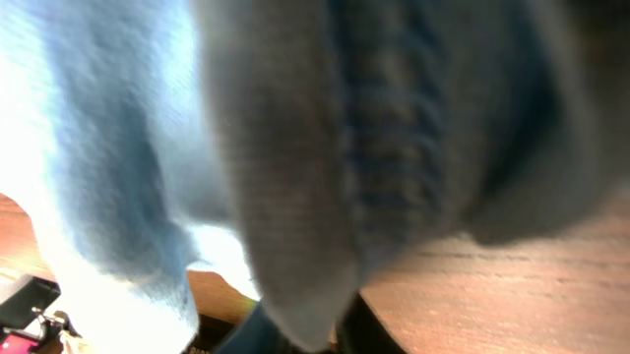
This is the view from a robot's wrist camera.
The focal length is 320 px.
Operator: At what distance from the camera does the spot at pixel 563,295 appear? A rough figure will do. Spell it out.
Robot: sixty-eight millimetres
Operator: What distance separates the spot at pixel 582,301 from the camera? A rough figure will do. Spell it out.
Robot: sixty-seven millimetres
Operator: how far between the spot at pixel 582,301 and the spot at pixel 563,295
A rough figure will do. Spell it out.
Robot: three millimetres
